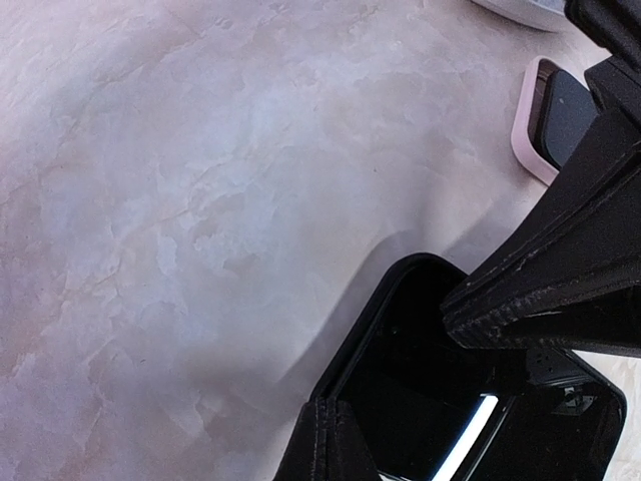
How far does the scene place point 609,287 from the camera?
56 millimetres

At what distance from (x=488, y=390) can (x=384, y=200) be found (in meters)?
0.08

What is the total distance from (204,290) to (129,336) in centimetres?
3.3

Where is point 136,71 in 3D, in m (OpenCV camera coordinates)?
(-0.083, -0.076, 0.132)

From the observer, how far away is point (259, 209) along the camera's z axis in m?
0.13

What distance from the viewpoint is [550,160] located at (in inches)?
5.33

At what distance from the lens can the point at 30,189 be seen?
0.374 ft

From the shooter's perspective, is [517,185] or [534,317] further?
[517,185]

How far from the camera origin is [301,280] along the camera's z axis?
12.3cm

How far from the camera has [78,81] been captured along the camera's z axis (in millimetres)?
127

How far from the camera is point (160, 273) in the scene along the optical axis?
116mm

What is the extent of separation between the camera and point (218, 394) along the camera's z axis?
0.11m

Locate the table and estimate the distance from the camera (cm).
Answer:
(200, 200), 12.3 cm

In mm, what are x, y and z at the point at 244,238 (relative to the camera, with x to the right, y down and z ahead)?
(-27, -1, 123)

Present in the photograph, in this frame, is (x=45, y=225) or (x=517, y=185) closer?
(x=45, y=225)

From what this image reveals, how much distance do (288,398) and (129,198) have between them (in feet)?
0.31

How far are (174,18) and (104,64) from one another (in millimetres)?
41

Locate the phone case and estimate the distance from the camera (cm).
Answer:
(411, 421), 11.0 cm

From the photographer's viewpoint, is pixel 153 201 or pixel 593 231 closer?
pixel 593 231
